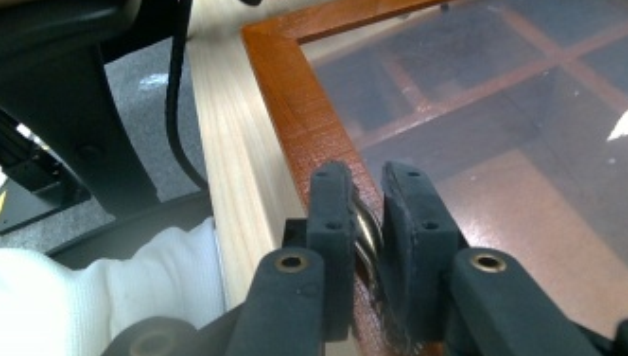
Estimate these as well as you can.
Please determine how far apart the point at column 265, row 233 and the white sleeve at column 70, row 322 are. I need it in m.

approx 0.152 m

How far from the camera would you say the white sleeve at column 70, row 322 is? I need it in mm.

I'd estimate 272 mm.

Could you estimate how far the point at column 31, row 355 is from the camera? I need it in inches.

It's 10.1 in away.

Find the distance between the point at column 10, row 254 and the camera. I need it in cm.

Close to 30.3 cm.

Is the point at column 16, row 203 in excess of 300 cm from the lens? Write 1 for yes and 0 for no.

0

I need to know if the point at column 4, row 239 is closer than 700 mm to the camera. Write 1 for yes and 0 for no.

0

